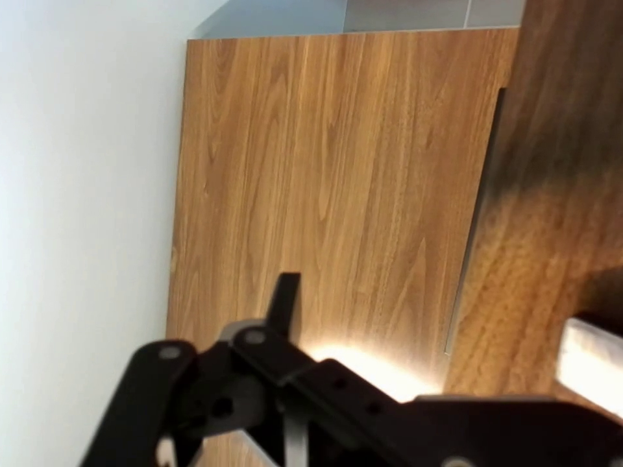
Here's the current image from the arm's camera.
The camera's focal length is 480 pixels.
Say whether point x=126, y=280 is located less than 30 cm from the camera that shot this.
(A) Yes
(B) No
(B)
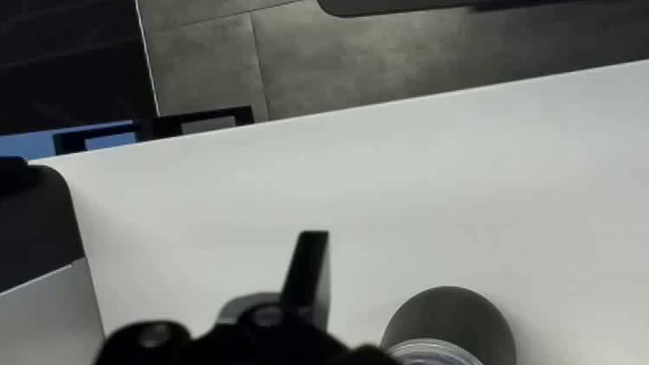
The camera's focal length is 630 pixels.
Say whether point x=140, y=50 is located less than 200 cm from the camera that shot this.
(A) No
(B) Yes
(B)
